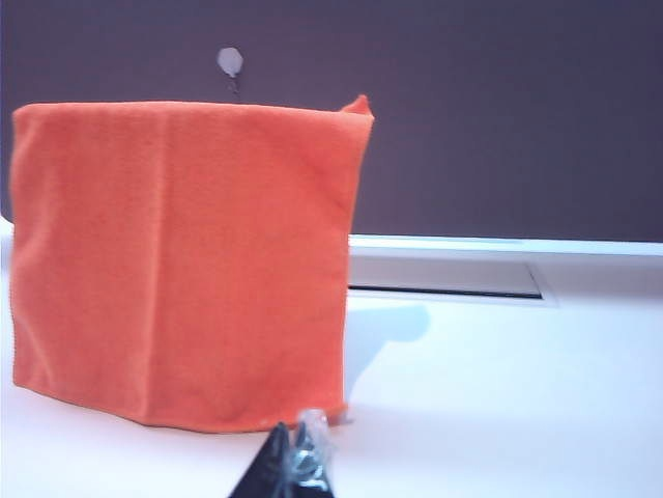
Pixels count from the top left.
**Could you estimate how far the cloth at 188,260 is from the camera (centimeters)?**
34.8 cm

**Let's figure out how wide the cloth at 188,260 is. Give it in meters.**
0.282 m

